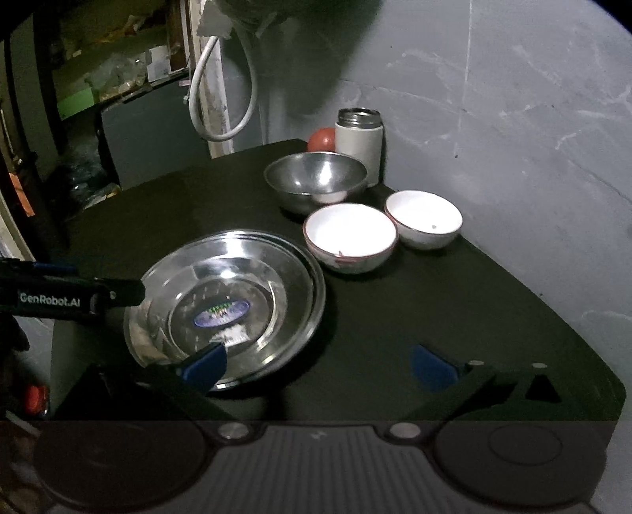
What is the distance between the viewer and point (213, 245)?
0.872ft

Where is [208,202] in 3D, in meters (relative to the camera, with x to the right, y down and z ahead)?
(-0.161, -0.096, 0.392)

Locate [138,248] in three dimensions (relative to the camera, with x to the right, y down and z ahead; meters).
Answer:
(-0.235, -0.026, 0.323)

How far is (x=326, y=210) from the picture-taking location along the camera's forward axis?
293 millimetres

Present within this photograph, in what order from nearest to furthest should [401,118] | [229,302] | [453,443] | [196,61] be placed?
[453,443]
[229,302]
[401,118]
[196,61]

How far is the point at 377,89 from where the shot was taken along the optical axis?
1.127ft

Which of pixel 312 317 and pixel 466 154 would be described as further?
pixel 466 154

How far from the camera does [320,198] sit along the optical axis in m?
0.293

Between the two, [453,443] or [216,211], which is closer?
[453,443]

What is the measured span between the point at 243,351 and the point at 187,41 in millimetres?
2026

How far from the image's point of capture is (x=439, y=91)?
26.2 cm

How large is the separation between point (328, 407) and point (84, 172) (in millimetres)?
1782

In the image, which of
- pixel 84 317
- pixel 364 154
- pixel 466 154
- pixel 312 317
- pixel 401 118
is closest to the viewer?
pixel 84 317

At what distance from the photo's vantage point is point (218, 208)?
378 millimetres

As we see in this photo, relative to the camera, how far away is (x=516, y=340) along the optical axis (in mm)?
211

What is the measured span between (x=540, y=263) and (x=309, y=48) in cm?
49.8

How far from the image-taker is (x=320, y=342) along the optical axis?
225mm

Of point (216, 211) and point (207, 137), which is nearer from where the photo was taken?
point (216, 211)

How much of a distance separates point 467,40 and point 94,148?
1.930 m

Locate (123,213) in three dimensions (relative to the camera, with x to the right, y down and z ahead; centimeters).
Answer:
(-32.1, -9.2, 39.3)

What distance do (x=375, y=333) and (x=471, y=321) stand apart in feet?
0.292

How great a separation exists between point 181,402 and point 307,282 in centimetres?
16.9

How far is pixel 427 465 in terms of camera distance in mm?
41
